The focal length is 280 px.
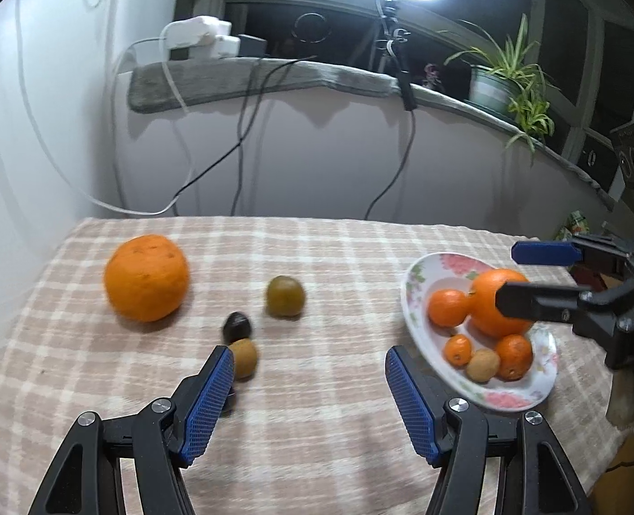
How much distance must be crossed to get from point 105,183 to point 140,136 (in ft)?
0.330

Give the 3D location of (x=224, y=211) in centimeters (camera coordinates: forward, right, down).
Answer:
(49.0, -17.1, -8.7)

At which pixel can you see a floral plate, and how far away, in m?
(410, 284), 0.227 m

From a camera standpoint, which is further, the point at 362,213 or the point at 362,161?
the point at 362,213

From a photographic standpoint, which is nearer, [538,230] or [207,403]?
[207,403]

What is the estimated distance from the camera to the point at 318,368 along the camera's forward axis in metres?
0.187

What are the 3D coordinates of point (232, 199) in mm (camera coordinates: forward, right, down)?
(478, -152, -107)

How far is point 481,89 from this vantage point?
466 millimetres

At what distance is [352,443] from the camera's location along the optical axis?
0.143 m

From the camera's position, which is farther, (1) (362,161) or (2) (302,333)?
(1) (362,161)

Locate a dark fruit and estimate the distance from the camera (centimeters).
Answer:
[238,326], 18.3 centimeters

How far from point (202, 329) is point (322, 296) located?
10.6cm

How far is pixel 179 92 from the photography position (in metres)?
0.330

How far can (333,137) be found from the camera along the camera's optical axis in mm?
435

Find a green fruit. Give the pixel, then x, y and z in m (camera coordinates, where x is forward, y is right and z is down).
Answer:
(285, 295), at (0.206, -0.024, 0.029)

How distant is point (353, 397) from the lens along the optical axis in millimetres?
171

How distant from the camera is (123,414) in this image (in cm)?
12.4

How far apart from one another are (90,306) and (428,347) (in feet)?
0.939

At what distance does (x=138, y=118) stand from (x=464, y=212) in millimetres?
681

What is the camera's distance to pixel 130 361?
15.7cm

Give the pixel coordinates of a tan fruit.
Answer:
(244, 357)

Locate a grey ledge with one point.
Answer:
[271, 77]

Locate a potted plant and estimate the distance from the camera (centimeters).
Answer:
[496,86], 43.2 centimeters
